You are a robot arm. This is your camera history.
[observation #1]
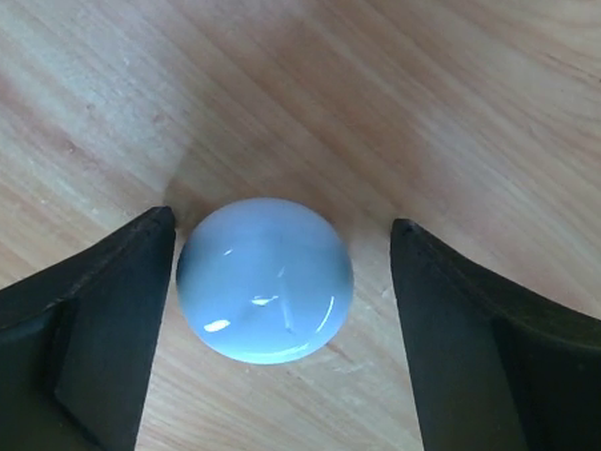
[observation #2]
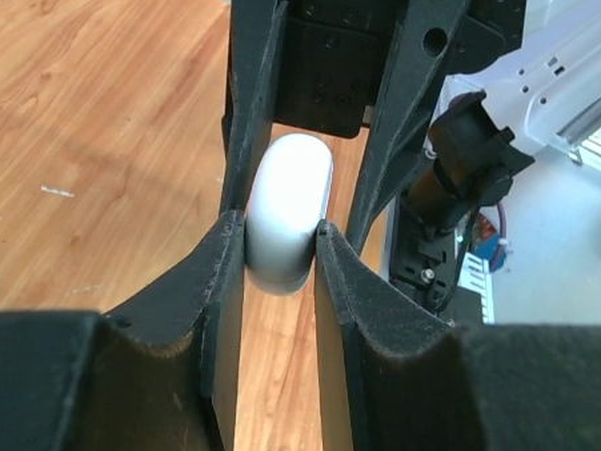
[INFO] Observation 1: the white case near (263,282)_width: 4.6 centimeters
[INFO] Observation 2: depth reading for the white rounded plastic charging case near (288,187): 14.1 centimeters
